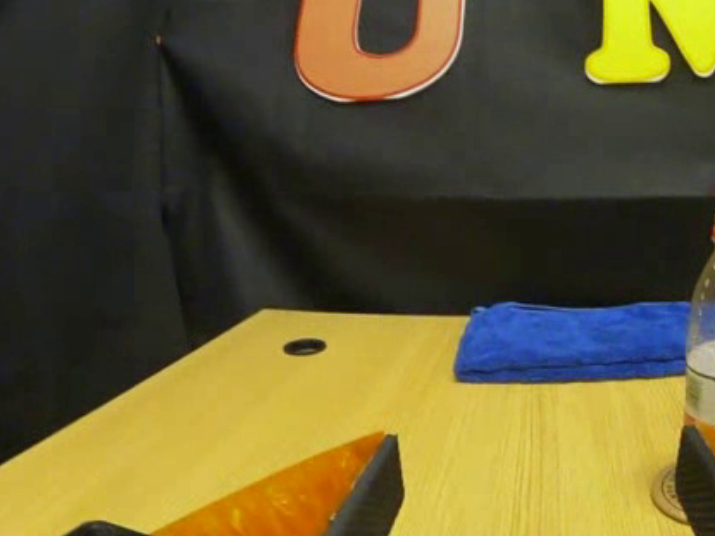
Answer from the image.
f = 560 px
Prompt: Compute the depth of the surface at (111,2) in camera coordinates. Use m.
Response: Approximately 0.777 metres.

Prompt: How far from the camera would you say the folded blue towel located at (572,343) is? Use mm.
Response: It's about 525 millimetres away.

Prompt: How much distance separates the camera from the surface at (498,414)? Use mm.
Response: Somewhere near 461 millimetres.

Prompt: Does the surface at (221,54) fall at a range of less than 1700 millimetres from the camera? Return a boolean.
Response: True

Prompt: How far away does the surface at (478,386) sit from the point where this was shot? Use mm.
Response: Around 520 millimetres.

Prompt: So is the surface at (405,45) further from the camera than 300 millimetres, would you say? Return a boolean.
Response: True

